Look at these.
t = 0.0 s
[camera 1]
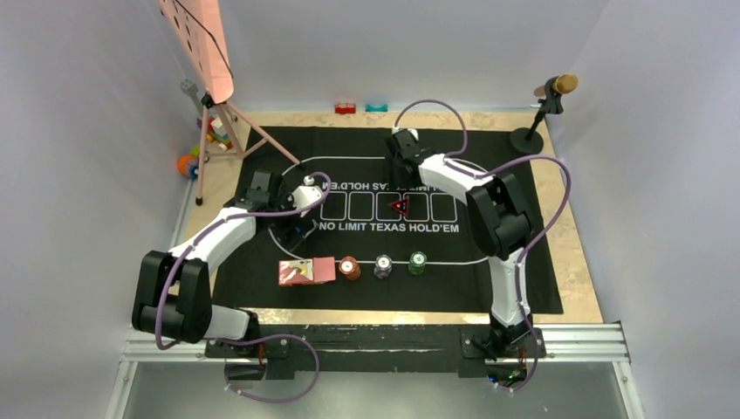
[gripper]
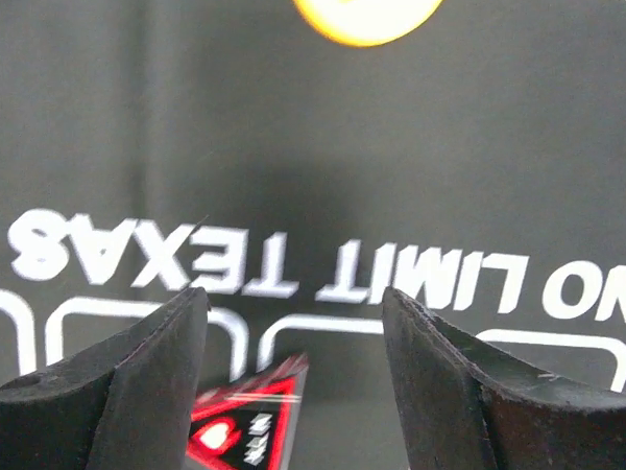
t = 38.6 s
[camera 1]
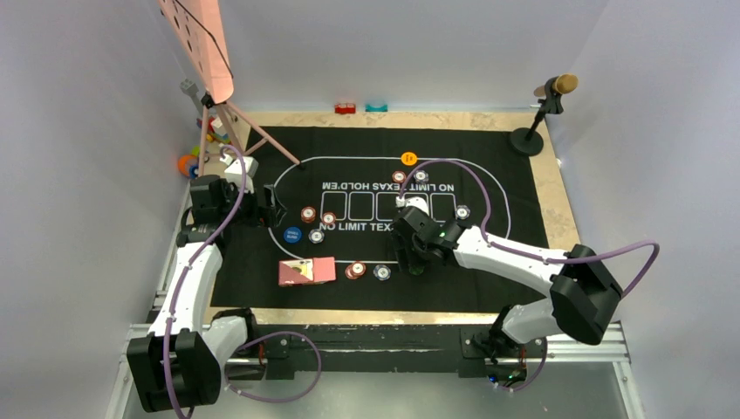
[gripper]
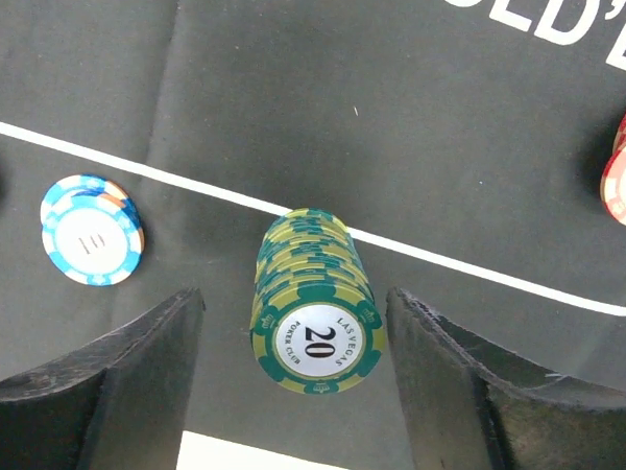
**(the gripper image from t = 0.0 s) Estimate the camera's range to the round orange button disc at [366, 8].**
approximately 143 mm

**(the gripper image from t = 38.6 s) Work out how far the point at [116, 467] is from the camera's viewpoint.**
approximately 77 mm

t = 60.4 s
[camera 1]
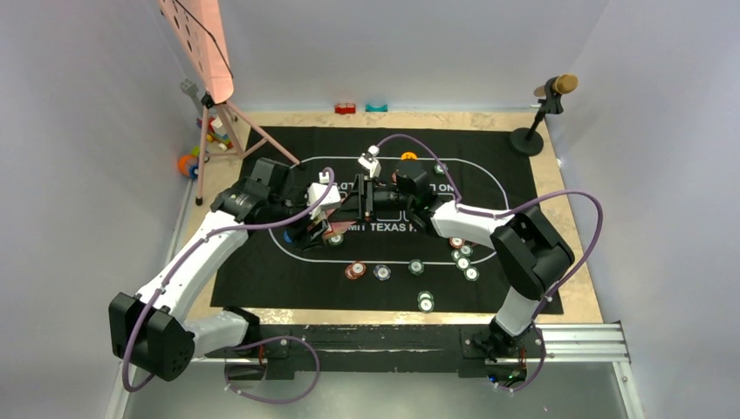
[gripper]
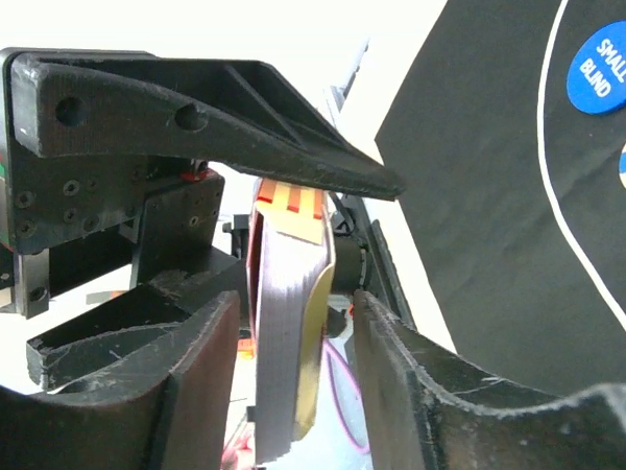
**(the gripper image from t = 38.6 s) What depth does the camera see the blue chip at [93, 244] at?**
approximately 181 mm

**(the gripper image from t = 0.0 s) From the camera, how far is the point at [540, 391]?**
approximately 71 mm

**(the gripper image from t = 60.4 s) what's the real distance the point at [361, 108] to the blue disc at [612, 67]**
approximately 327 mm

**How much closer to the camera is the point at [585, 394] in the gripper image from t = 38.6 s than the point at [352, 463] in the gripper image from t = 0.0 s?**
121 mm

